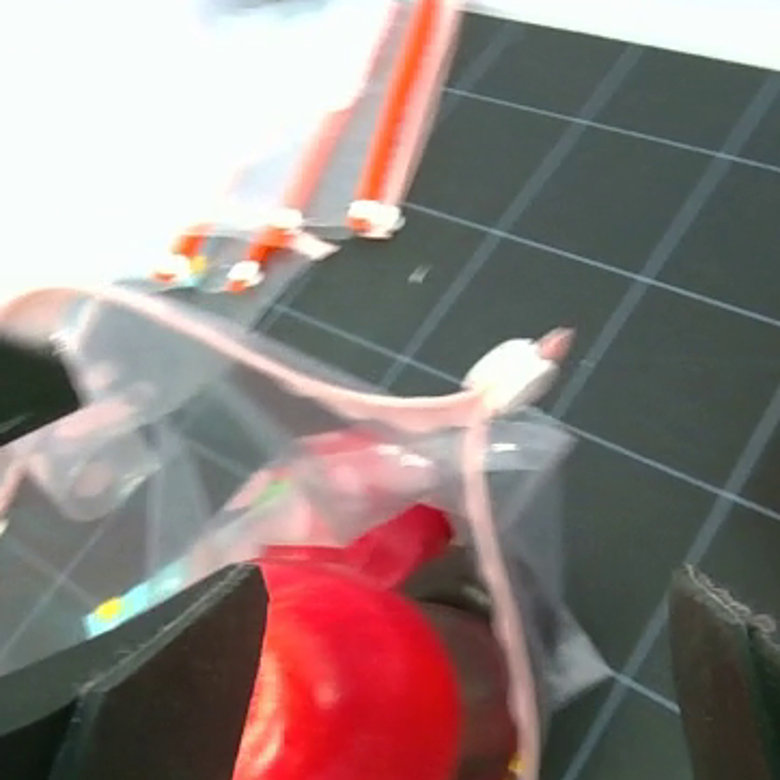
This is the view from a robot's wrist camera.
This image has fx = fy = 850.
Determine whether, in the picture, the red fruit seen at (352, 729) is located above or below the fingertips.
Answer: Below.
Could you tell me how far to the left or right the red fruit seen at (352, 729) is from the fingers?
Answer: Left by 22 mm.
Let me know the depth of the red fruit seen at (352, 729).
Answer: Roughly 168 mm.
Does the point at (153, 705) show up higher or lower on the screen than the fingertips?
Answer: Lower.
